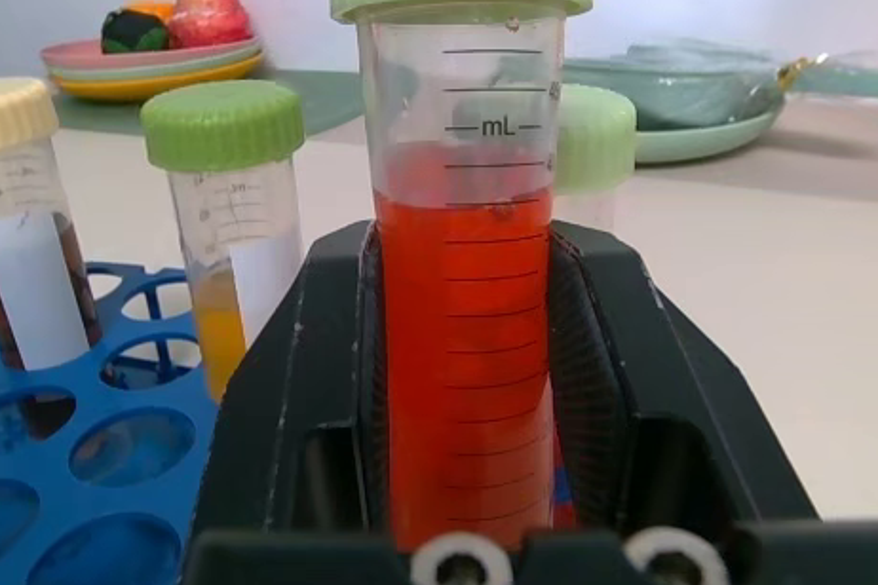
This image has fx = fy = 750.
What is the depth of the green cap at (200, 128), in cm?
15.3
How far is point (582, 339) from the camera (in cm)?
7.9
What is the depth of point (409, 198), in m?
0.091
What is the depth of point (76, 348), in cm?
20.0
